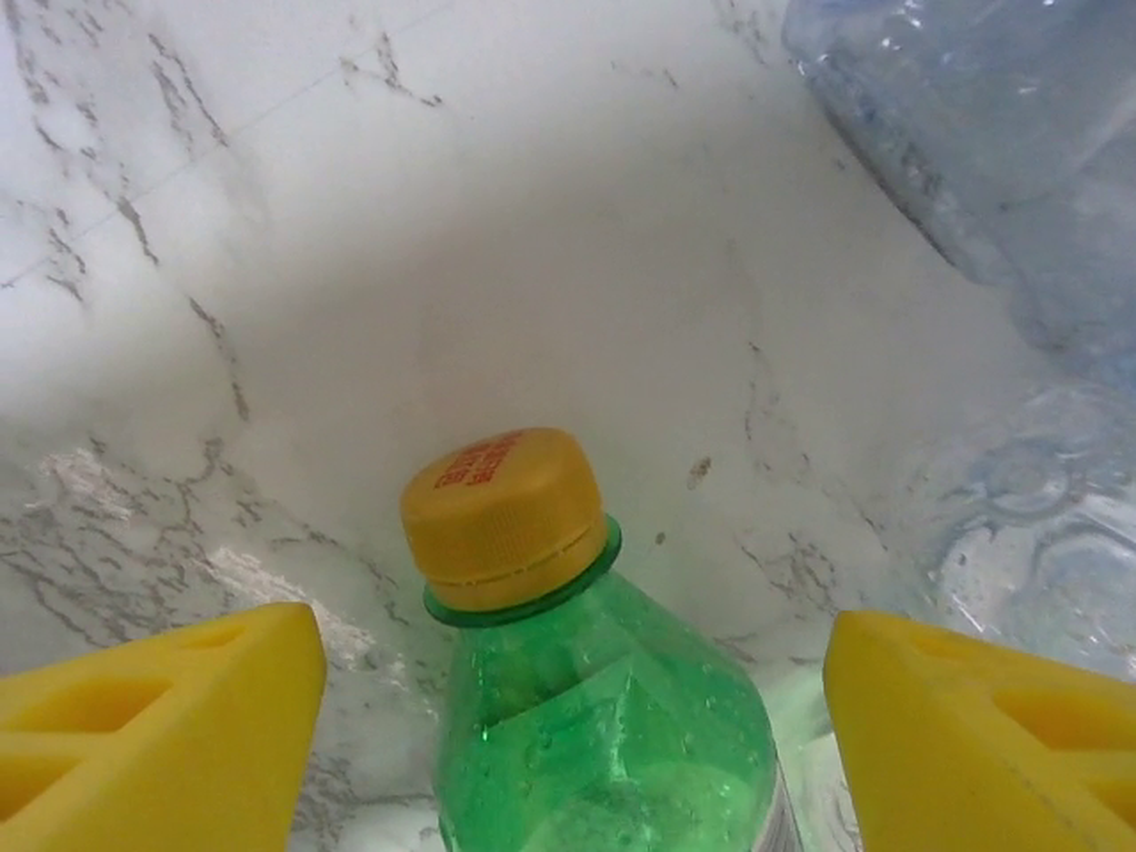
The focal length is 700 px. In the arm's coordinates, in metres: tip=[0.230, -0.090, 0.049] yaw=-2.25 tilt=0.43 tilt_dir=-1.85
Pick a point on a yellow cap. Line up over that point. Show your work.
Yellow cap: at (508, 522)
Going straight down, the gripper lands at: (558, 617)
Gap right in the image ~ -0.006 m
Gap up in the image ~ 0.015 m
Image right, in the arm's axes = (cos(yaw), sin(yaw)) = (cos(-2.25), sin(-2.25)) = (-0.628, -0.778)
Image up, in the arm's axes = (-sin(yaw), cos(yaw)) = (0.778, -0.628)
Move = gap right * image right + gap up * image up = -0.006 * (-0.628, -0.778) + 0.015 * (0.778, -0.628) = (0.015, -0.005) m
Goal = tip + move = (0.230, -0.090) + (0.015, -0.005) = (0.245, -0.095) m
Length of the move = sqrt(0.015**2 + (-0.005)**2) = 0.016 m
Lined up before the move (within 0.02 m)? 0.016 < 0.02, so yes
